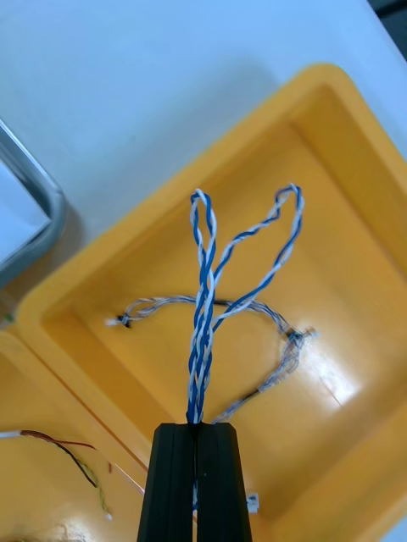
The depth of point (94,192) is 29.6 cm.
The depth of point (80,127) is 29.0 cm.
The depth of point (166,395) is 31.5 cm.
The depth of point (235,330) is 31.8 cm.
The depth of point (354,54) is 31.7 cm.
